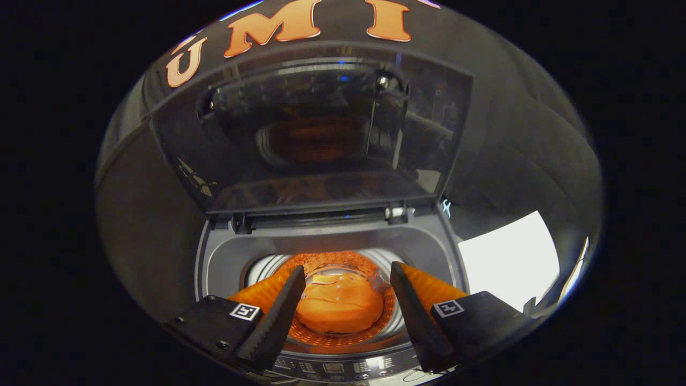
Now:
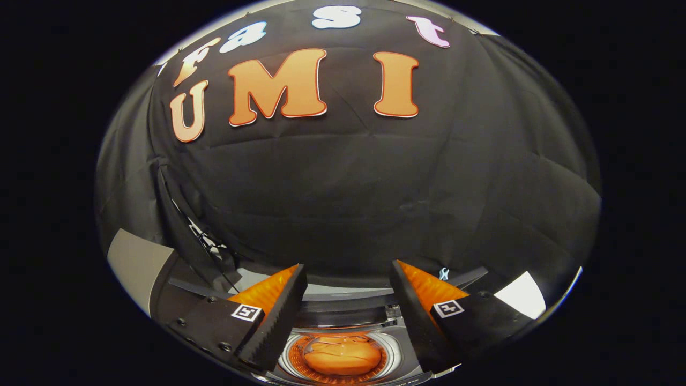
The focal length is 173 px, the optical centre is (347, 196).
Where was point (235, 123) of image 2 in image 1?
[229, 54]
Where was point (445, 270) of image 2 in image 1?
[446, 203]
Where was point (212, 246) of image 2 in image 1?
[203, 185]
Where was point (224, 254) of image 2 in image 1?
[215, 191]
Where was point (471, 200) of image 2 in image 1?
[471, 126]
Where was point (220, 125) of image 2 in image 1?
[213, 62]
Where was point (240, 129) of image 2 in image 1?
[234, 59]
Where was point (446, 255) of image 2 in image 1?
[447, 186]
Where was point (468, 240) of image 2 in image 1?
[470, 170]
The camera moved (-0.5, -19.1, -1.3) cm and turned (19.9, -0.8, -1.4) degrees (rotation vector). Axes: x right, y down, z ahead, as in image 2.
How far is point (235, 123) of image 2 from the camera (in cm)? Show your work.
Same point in image 1: (229, 54)
Lens distortion: too large to triangulate
Estimated depth ≈ 51.1 cm
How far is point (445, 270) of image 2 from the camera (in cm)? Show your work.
Same point in image 1: (446, 203)
Lens distortion: too large to triangulate
Estimated depth ≈ 105.9 cm
